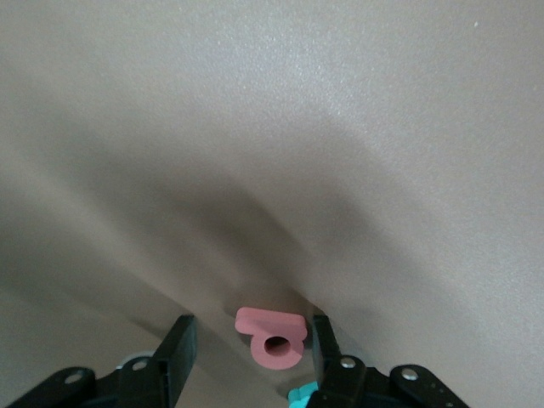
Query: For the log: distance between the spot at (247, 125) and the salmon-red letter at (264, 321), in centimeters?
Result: Around 8.4cm.
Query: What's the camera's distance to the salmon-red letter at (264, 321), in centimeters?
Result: The salmon-red letter at (264, 321) sits about 14.4cm away.
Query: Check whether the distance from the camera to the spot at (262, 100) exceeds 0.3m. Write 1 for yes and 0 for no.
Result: 0
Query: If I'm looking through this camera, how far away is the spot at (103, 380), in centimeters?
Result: The spot at (103, 380) sits about 11.2cm away.
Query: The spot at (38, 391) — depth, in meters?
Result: Close to 0.099m.
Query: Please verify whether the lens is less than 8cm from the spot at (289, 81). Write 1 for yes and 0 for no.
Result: 0
